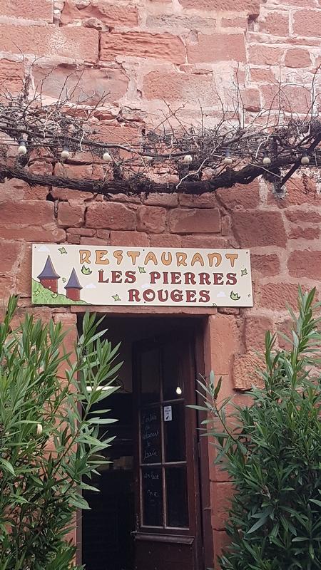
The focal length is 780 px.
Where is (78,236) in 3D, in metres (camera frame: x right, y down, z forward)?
(-0.46, -0.27, 4.34)

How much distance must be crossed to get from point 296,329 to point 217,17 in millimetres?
2158

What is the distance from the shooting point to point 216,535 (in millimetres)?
4105

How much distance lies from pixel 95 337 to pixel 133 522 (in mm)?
3565

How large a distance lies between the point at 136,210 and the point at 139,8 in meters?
1.36

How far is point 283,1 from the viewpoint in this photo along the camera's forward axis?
5.05 meters

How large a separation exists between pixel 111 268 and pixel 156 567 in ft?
5.94

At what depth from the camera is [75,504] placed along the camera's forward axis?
3.36 metres

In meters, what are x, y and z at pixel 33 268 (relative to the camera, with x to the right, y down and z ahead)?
(-0.69, -0.09, 4.20)

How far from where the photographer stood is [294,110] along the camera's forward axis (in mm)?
4875

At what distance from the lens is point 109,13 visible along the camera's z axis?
15.8 ft

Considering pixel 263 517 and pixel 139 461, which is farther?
pixel 139 461

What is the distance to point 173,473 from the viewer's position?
15.1 ft

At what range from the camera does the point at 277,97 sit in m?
4.91

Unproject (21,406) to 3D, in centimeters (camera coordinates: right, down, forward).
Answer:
(-58, 50, 323)

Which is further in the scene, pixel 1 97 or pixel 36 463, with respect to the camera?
pixel 1 97

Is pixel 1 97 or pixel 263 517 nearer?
pixel 263 517

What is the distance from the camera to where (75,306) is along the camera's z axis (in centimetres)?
419

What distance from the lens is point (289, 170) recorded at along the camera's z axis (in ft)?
14.6

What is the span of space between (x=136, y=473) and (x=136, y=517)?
0.27m

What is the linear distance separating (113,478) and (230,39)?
12.3ft
